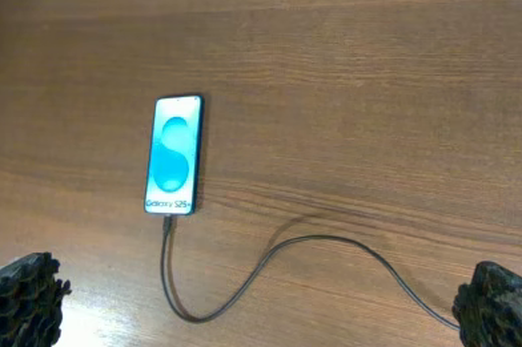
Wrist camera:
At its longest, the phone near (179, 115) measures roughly 16 centimeters.
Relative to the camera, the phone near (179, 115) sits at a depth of 59 centimeters.
